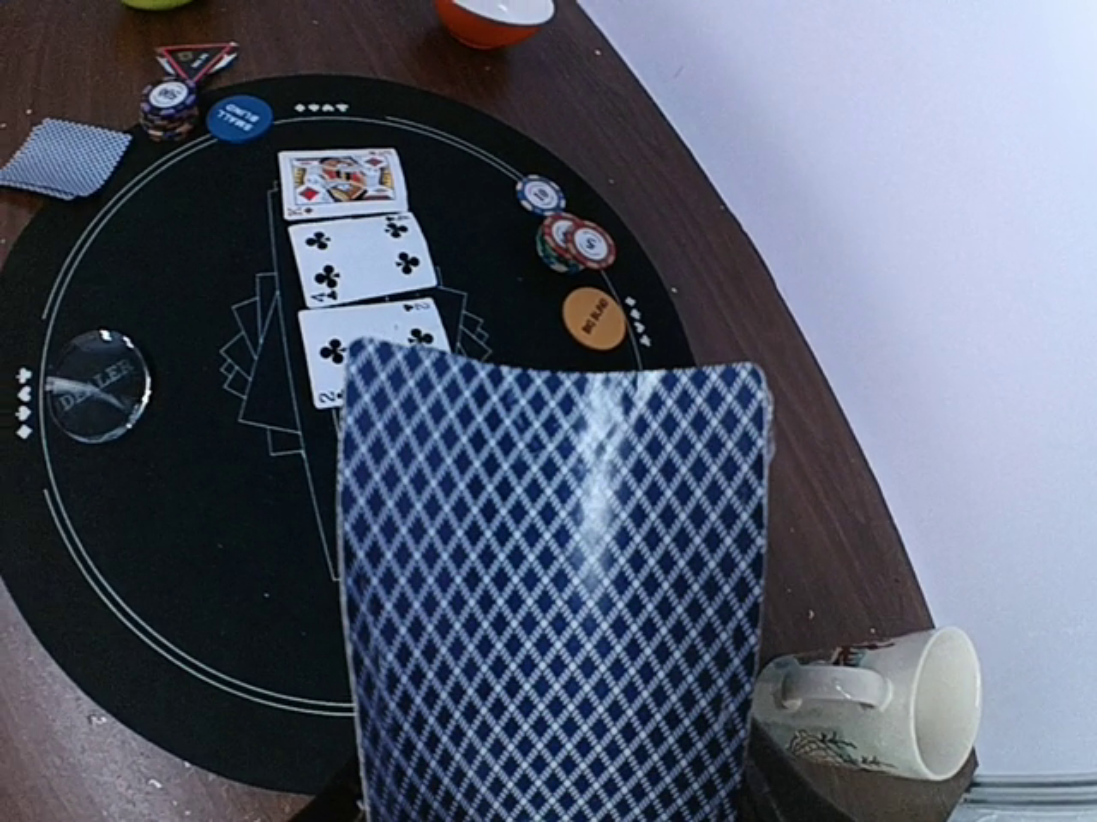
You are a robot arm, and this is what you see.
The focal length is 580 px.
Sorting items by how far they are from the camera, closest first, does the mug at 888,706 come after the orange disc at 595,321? no
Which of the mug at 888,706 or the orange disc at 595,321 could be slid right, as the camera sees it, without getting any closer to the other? the mug
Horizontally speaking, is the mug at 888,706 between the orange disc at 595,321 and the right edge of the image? yes
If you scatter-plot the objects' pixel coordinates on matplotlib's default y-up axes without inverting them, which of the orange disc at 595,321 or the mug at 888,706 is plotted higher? the mug
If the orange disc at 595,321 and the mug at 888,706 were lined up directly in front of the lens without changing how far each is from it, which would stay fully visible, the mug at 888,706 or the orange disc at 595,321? the mug
